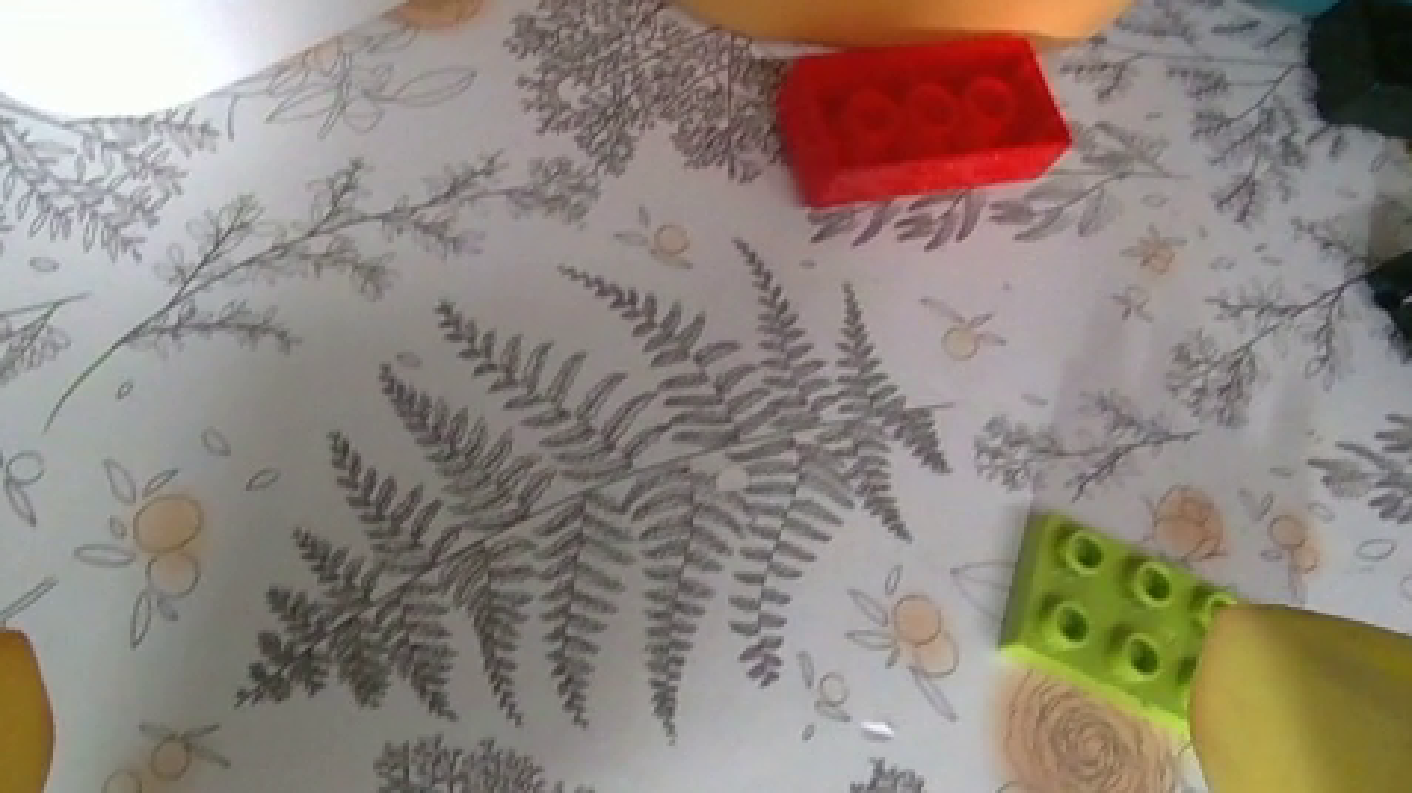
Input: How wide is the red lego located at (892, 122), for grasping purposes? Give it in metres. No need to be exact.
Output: 0.04m
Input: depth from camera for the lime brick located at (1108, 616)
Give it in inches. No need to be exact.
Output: 10in
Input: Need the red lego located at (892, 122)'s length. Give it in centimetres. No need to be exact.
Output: 7cm
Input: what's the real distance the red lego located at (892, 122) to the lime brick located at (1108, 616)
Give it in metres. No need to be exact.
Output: 0.12m
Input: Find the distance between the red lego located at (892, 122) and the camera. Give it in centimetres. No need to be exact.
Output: 27cm
